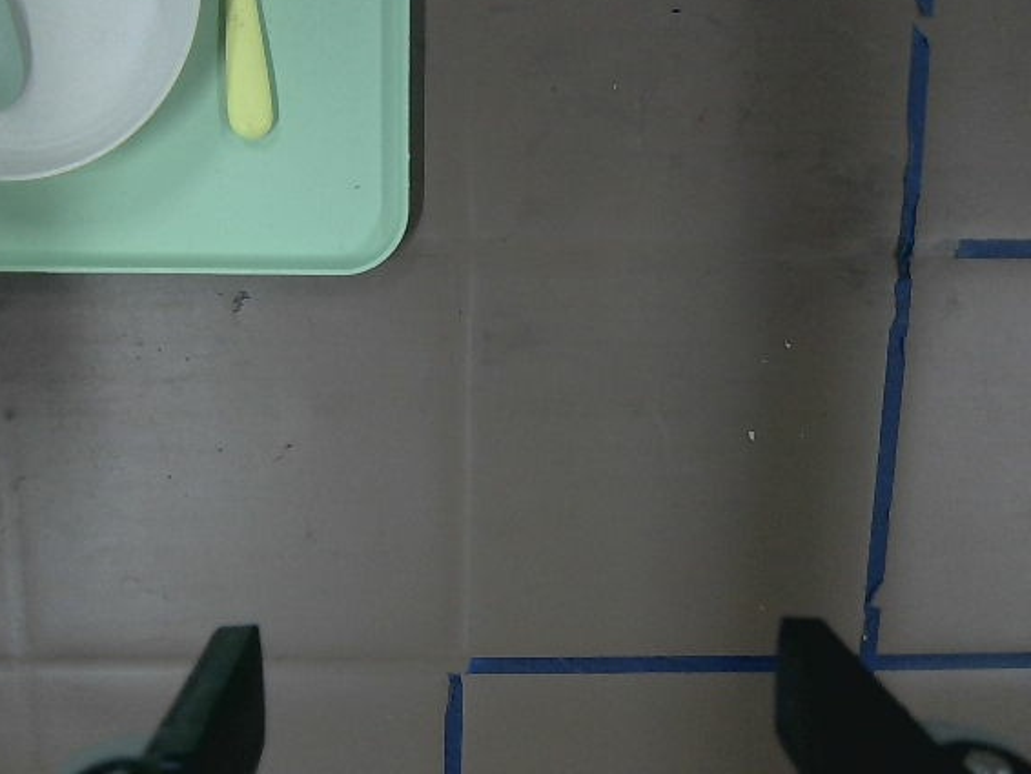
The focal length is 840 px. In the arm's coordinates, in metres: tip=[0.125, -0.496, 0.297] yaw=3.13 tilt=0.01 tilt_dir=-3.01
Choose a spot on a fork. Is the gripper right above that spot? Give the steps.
Fork: at (241, 30)
Spot straight below the gripper: (470, 394)
Error right in the picture ≈ -0.112 m
Error up in the picture ≈ 0.189 m
Picture right, in the arm's axes = (cos(yaw), sin(yaw)) = (cos(3.13), sin(3.13)) = (-1.000, 0.012)
Picture up, in the arm's axes = (-sin(yaw), cos(yaw)) = (-0.012, -1.000)
Move = error right * picture right + error up * picture up = -0.112 * (-1.000, 0.012) + 0.189 * (-0.012, -1.000) = (0.110, -0.190) m
New position = tip + move = (0.125, -0.496) + (0.110, -0.190) = (0.235, -0.686) m
Distance to move = sqrt(0.110^2 + (-0.190)^2) = 0.220 m
Lined up (within 0.02 m)? 0.220 >= 0.02, so no
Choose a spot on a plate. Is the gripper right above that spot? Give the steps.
Plate: at (102, 8)
Spot straight below the gripper: (470, 394)
Error right in the picture ≈ -0.181 m
Error up in the picture ≈ 0.201 m
Picture right, in the arm's axes = (cos(yaw), sin(yaw)) = (cos(3.13), sin(3.13)) = (-1.000, 0.012)
Picture up, in the arm's axes = (-sin(yaw), cos(yaw)) = (-0.012, -1.000)
Move = error right * picture right + error up * picture up = -0.181 * (-1.000, 0.012) + 0.201 * (-0.012, -1.000) = (0.179, -0.203) m
New position = tip + move = (0.125, -0.496) + (0.179, -0.203) = (0.304, -0.699) m
Distance to move = sqrt(0.179^2 + (-0.203)^2) = 0.271 m
Lined up (within 0.02 m)? 0.271 >= 0.02, so no
